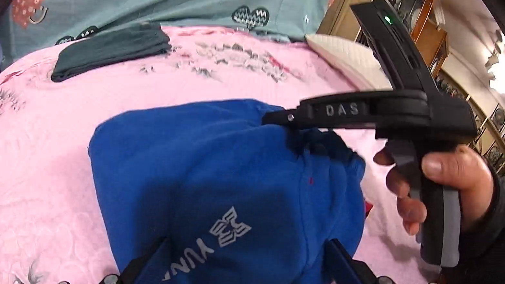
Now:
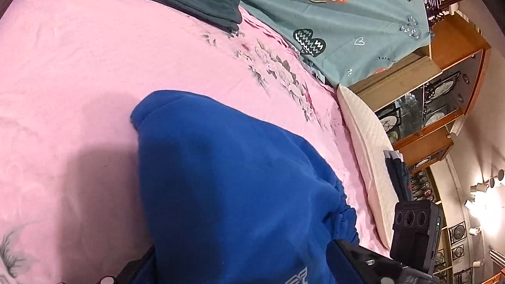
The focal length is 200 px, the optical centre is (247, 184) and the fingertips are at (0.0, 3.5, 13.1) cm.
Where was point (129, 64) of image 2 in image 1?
[84, 125]
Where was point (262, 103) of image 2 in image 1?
[214, 90]
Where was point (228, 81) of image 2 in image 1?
[172, 91]
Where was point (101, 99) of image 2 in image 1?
[72, 158]
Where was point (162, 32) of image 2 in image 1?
[104, 89]
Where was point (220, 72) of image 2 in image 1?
[161, 88]
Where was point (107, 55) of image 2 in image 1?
[68, 129]
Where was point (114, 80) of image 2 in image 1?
[77, 141]
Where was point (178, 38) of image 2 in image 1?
[118, 85]
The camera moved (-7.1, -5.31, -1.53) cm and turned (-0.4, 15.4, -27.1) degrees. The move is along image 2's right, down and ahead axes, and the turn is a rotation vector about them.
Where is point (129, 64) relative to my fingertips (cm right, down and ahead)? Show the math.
Same point in image 1: (84, 125)
Lens distortion: too large to triangulate
Estimated depth ~ 13.7 cm
Right of the camera ~ -11.2 cm
Down from the camera ~ -11.3 cm
Offset = (right, down, depth) - fingertips = (-11.2, -11.3, 13.7) - (0.0, 3.5, 13.1) = (-11.2, -14.8, 0.6) cm
Between the fingers? no
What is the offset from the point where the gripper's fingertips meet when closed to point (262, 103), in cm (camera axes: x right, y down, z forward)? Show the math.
Same point in image 1: (214, 90)
Lens distortion: small
With the camera's turn undone = (214, 90) rotated by (0.4, -15.4, 27.1) degrees = (208, 66)
Shift in x = 208 - 262 = -54 px
Pixels from centre = 208 - 247 = -39 px
Depth = (focal length * move right - pixels from centre * move ahead) / shift = (200 * (-7.1) - (-39) * (-1.53)) / (-54) = (-1420 - 59.67) / (-54) = -1479.67 / (-54) = 27.4 cm
Right of the camera ~ 2.1 cm
Down from the camera ~ -11.9 cm
Offset = (right, down, depth) - fingertips = (2.1, -11.9, 27.4) - (0.0, 3.5, 13.1) = (2.1, -15.4, 14.3) cm
Between the fingers? no
